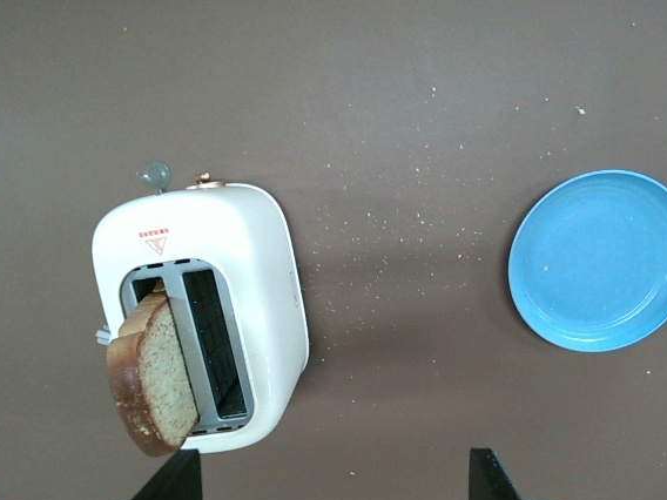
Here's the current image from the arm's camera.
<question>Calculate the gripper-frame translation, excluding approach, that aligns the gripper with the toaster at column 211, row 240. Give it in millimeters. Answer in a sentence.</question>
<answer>The alignment correction needed for the toaster in the end effector's frame is 105 mm to the left and 81 mm up.</answer>
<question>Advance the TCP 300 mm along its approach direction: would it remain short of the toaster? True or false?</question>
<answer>False.</answer>
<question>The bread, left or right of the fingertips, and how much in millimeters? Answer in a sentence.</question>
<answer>The TCP must translate sideways to align with the bread, by 138 mm to the left.</answer>
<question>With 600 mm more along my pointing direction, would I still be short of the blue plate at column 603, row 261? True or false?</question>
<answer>False.</answer>
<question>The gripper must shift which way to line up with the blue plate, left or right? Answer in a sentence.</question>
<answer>The lateral correction needed for the blue plate is to the right.</answer>
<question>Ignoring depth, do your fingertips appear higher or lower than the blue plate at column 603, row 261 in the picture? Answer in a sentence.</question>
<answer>The fingertips are lower in the picture.</answer>
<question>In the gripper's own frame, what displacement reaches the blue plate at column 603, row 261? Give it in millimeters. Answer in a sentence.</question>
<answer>In the end effector's own frame, reaching the blue plate at column 603, row 261 takes a move of 271 mm to the right, 61 mm up and 340 mm forward.</answer>
